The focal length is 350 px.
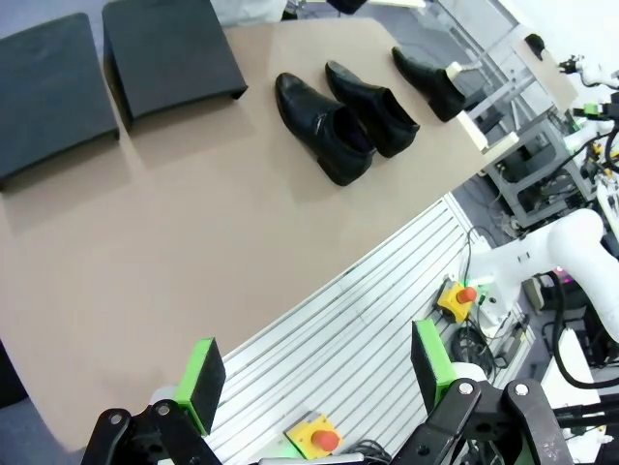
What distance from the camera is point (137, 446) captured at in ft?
0.315

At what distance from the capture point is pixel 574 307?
2.022 meters

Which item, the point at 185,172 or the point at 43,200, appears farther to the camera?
the point at 185,172

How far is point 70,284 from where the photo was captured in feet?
1.342

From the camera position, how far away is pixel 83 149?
0.475 m

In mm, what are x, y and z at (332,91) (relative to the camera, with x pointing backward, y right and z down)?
(-760, 53, -335)

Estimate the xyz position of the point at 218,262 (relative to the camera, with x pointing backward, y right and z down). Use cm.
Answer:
(-51.9, -13.7, 3.6)

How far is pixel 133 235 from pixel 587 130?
8.938 feet

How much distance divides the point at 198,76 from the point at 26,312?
18.03 inches

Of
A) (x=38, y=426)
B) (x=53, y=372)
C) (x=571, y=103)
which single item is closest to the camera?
(x=53, y=372)

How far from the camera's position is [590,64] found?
1.757m

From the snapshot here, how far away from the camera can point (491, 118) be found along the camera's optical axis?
2.498m

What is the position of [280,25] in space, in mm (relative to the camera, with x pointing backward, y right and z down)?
(-773, -73, -533)

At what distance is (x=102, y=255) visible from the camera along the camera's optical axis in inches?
17.48

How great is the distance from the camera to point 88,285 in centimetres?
42.2

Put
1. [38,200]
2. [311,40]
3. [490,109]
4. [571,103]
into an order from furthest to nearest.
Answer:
[490,109] > [571,103] > [311,40] > [38,200]

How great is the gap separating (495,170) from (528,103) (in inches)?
66.89

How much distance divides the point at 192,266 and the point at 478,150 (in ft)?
2.892

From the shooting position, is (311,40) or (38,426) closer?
(311,40)

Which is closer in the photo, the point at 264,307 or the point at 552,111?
the point at 264,307

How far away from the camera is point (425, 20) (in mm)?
3164

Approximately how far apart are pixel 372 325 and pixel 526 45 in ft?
8.242

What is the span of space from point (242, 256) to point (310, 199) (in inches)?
6.81
